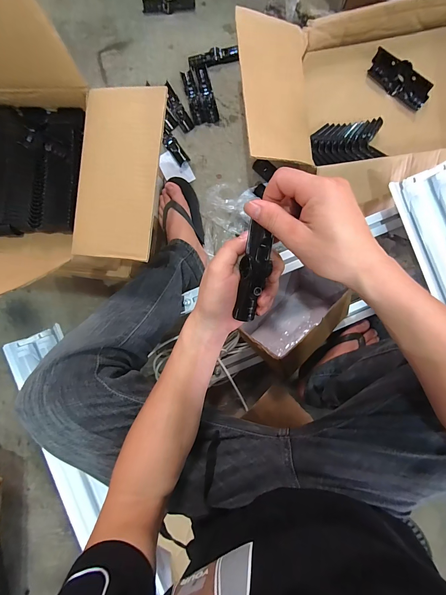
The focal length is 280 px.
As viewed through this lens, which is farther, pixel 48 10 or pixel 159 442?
pixel 48 10

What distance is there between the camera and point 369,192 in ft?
1.79

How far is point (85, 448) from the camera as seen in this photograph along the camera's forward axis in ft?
1.12

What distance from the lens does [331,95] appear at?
1.930 feet

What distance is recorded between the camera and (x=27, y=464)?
2.592ft

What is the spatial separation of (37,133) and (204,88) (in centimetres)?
41.1

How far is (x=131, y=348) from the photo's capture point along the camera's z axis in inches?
16.45

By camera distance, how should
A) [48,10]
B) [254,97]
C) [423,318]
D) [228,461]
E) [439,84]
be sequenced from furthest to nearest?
1. [48,10]
2. [439,84]
3. [254,97]
4. [228,461]
5. [423,318]

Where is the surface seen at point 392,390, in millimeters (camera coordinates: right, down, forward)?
(213, 117, 337)

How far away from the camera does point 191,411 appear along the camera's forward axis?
336 mm

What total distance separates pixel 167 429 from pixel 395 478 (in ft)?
0.95

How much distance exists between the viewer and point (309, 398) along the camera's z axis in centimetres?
57.9

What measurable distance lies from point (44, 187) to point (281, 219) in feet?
1.52

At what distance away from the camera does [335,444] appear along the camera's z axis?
0.36 metres

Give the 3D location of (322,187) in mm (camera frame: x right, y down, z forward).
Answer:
(81, -89, 225)

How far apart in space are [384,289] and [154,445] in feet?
0.95

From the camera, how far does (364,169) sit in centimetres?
52.9

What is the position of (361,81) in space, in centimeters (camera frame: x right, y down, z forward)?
(28.9, -44.7, 58.2)

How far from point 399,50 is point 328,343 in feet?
2.08

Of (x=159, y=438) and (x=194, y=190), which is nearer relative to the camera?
(x=159, y=438)

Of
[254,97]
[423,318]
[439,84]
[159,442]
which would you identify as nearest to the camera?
[423,318]

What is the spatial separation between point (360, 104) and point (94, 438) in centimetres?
76.5

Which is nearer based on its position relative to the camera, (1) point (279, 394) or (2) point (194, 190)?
(1) point (279, 394)
